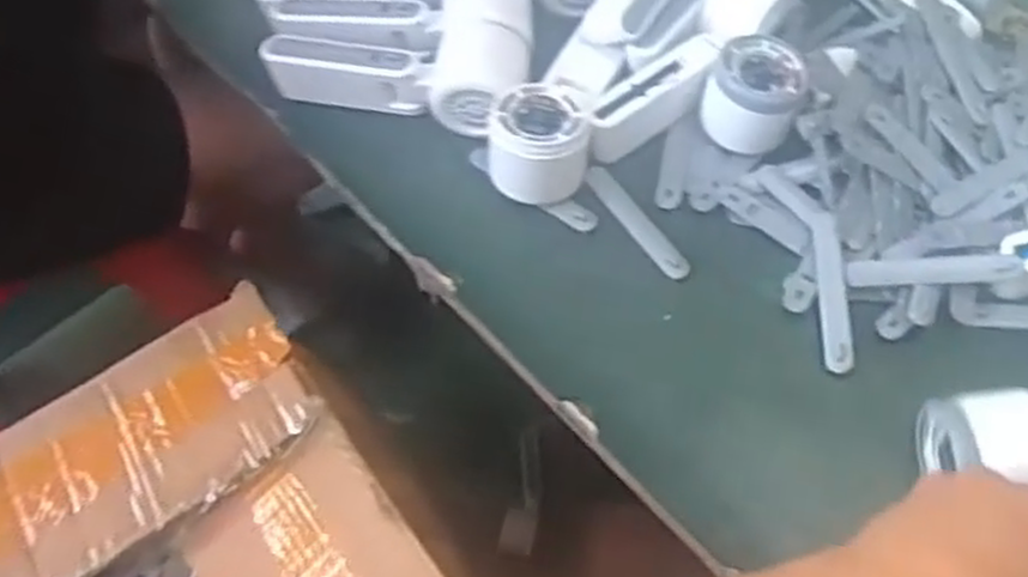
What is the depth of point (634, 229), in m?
0.557
